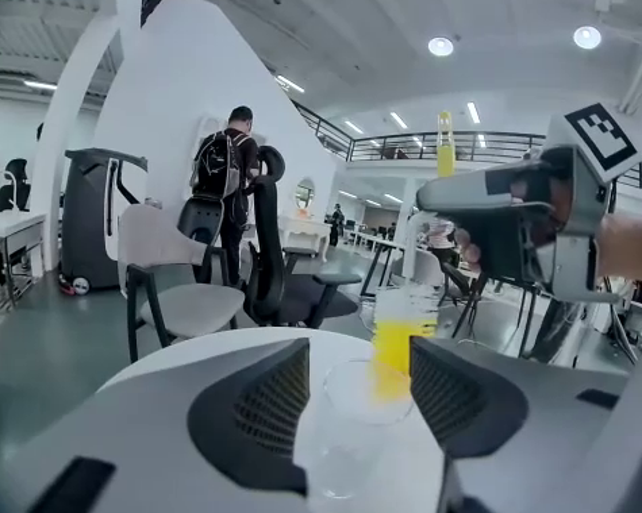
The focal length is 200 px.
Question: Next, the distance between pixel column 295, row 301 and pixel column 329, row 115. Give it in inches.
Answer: The 3D distance between pixel column 295, row 301 and pixel column 329, row 115 comes to 334.6 in.

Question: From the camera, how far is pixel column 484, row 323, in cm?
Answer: Pixel column 484, row 323 sits 198.1 cm from the camera.

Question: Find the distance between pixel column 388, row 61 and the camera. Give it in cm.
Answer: Pixel column 388, row 61 sits 403.2 cm from the camera.

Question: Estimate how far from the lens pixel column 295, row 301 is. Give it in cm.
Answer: The depth of pixel column 295, row 301 is 102.0 cm.

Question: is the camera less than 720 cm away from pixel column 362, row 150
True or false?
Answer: true

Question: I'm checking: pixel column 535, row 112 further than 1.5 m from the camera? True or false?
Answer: true

